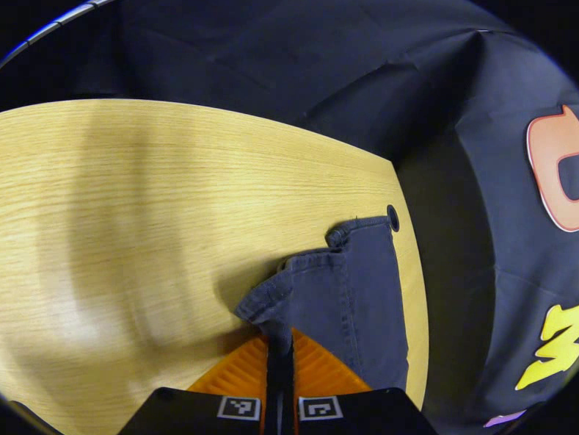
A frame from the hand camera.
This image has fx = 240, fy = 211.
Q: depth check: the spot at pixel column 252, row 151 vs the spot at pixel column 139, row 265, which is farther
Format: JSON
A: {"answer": "spot at pixel column 252, row 151"}
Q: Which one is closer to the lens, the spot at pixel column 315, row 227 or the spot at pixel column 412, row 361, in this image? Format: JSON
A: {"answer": "spot at pixel column 315, row 227"}
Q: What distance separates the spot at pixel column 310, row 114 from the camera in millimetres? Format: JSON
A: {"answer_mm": 518}
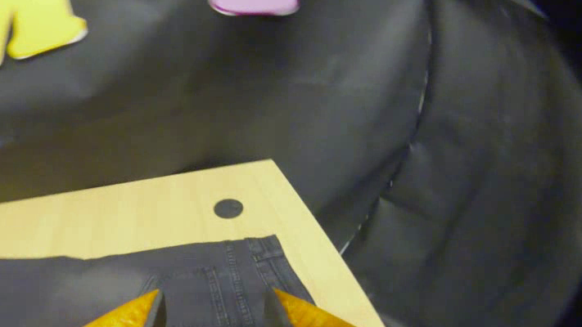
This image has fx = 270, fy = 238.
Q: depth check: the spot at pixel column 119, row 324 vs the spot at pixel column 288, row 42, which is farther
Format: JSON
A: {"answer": "spot at pixel column 288, row 42"}
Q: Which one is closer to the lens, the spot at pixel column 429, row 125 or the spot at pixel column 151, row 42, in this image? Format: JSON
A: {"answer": "spot at pixel column 151, row 42"}
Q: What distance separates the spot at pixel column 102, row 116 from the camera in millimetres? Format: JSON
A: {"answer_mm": 366}
